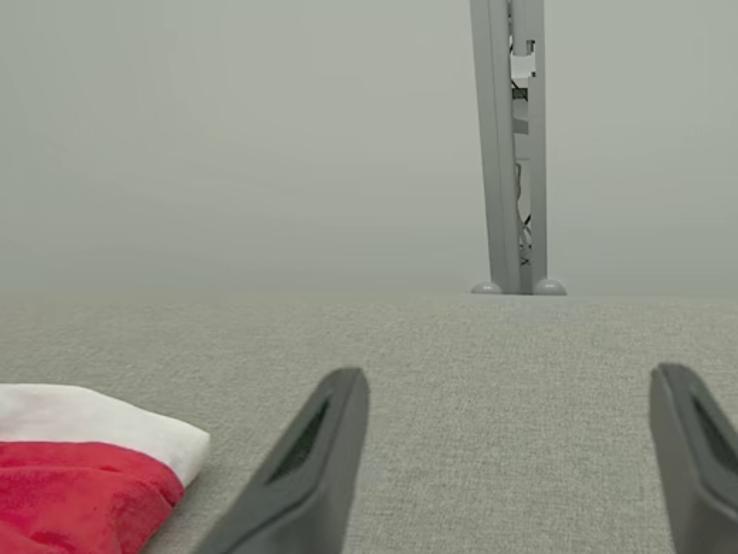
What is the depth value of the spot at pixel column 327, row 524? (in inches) 3
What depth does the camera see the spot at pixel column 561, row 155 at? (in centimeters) 73
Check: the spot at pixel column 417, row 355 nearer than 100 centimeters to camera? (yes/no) yes
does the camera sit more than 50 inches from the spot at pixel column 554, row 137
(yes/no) no
